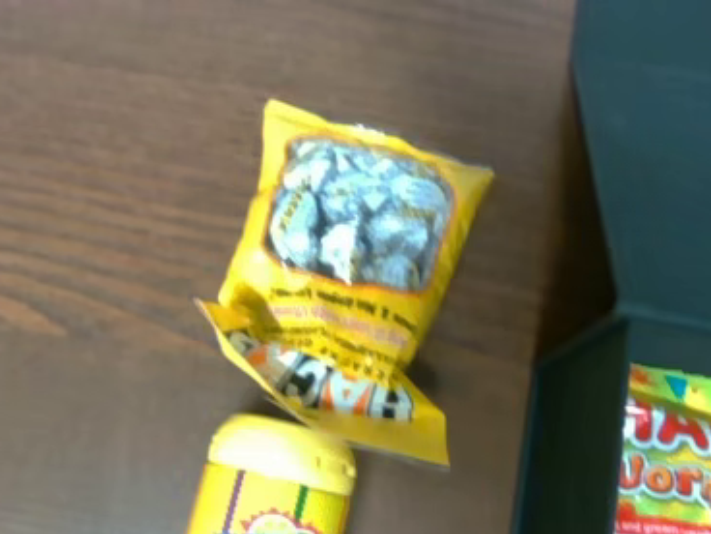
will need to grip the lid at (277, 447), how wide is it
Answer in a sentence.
A gripper closing on the lid at (277, 447) needs an opening of about 19 millimetres.
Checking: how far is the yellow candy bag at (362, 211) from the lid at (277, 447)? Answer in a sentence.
Measured point to point, the yellow candy bag at (362, 211) and the lid at (277, 447) are 109 millimetres apart.
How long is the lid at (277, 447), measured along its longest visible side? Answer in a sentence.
The estimated length of the lid at (277, 447) is 52 millimetres.
